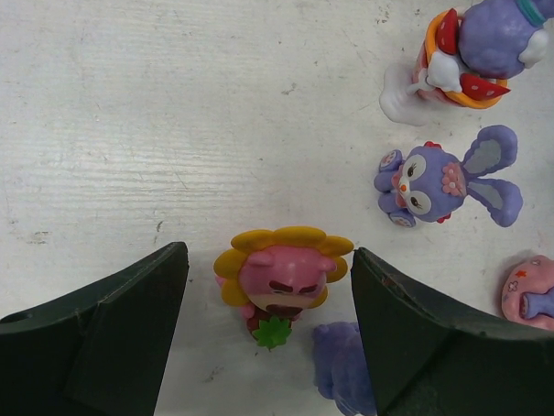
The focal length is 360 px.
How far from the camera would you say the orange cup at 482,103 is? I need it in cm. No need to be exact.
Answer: 17
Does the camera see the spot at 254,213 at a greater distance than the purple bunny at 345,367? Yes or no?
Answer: Yes
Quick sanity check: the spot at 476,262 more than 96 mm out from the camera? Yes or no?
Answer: Yes
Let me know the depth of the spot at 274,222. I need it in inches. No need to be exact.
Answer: 8
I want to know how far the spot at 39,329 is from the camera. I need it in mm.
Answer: 62
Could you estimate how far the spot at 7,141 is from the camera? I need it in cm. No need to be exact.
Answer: 17
